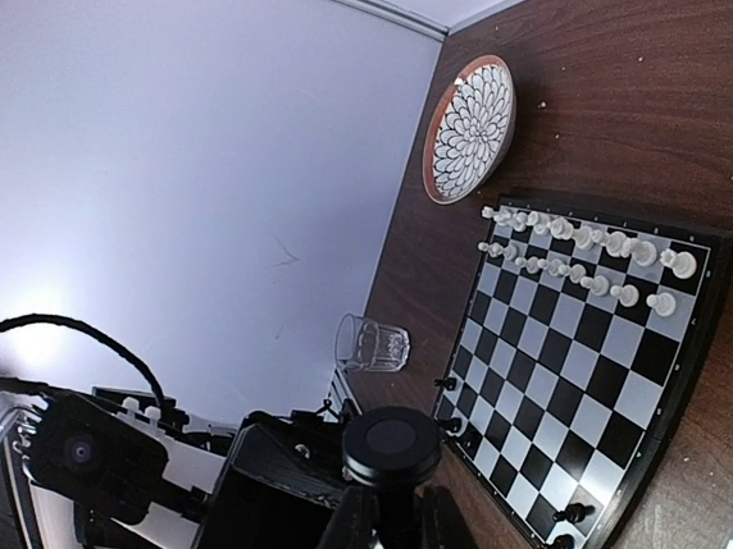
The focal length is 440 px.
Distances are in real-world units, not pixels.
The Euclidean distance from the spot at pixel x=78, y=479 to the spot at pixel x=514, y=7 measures 68 cm.
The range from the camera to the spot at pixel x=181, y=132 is 71 cm.
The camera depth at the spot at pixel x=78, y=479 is 12 cm.
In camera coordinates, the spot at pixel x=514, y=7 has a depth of 51 cm.
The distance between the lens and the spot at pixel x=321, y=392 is 92 cm.
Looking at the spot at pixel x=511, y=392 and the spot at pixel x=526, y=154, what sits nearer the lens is the spot at pixel x=511, y=392.
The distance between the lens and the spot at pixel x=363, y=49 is 76 cm.
